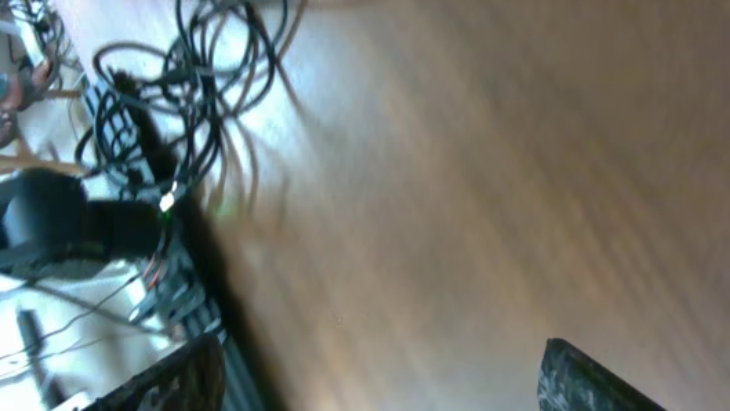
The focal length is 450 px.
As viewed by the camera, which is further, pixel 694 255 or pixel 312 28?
pixel 312 28

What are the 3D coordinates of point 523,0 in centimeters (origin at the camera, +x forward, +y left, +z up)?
(32.5, -11.9, 15.3)

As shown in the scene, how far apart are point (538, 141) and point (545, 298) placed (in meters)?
0.115

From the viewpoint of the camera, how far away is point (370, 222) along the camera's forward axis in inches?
15.31

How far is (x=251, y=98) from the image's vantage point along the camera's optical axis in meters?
0.451

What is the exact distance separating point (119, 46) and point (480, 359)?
0.537m

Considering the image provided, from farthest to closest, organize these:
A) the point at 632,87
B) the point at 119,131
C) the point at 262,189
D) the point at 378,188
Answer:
the point at 119,131 → the point at 262,189 → the point at 378,188 → the point at 632,87

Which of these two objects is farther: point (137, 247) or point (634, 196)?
point (137, 247)

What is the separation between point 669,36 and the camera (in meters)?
0.281

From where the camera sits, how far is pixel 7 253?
342mm

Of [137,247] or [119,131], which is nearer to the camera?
[137,247]

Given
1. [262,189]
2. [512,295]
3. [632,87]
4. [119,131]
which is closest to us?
[632,87]

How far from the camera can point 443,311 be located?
0.358m

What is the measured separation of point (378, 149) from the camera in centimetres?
38.4

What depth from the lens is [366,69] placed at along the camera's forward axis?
38.9 centimetres

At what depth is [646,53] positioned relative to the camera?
28.8cm

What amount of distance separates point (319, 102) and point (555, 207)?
224 millimetres

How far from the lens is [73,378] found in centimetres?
200.6

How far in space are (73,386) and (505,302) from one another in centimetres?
227.6

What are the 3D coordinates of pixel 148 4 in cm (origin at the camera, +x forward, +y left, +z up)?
(52.4, 25.1, 23.3)

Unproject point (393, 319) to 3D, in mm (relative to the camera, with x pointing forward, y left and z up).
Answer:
(379, -25, -96)

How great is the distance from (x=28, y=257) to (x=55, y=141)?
1.868 metres

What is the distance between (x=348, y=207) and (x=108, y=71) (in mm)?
349
